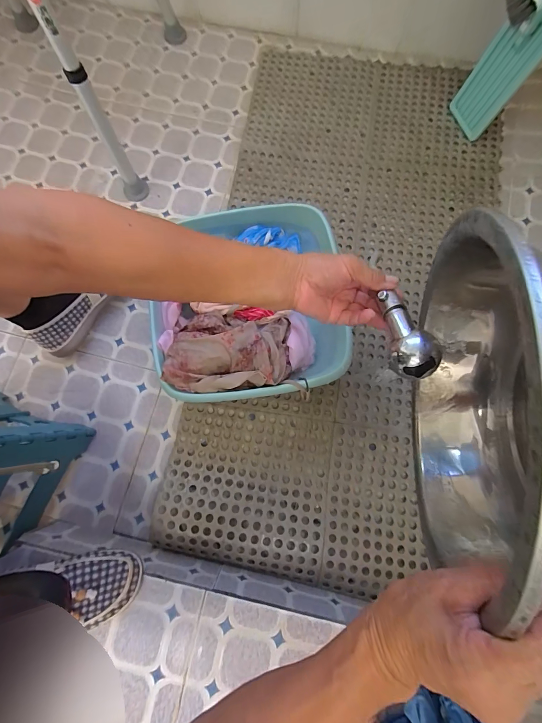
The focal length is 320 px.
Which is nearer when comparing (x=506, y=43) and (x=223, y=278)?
(x=223, y=278)

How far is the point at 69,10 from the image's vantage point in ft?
2.935

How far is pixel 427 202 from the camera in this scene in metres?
0.711

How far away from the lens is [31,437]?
1.593ft

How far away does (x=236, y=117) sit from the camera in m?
0.769

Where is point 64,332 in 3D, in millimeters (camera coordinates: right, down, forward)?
(-380, -52, 597)

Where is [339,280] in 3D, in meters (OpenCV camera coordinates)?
(0.073, -0.087, 0.348)

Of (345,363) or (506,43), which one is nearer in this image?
(345,363)

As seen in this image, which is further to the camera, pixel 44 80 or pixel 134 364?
pixel 44 80

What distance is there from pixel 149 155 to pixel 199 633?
0.926 m

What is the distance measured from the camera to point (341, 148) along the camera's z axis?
747 millimetres

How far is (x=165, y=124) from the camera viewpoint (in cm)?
77.5

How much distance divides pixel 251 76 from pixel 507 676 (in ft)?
3.563

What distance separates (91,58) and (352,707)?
4.239ft

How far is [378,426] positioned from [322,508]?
0.176 metres

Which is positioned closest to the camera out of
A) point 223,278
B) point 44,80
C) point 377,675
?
point 377,675

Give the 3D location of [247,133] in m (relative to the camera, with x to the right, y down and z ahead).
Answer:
(-0.056, -0.539, 0.765)

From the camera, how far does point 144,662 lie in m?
0.442

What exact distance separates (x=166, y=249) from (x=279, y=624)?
502 millimetres

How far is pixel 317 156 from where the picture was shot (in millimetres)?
744

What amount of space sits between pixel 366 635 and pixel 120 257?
0.348 metres

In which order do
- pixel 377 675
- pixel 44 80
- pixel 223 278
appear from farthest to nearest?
pixel 44 80
pixel 223 278
pixel 377 675

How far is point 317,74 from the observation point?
0.800m
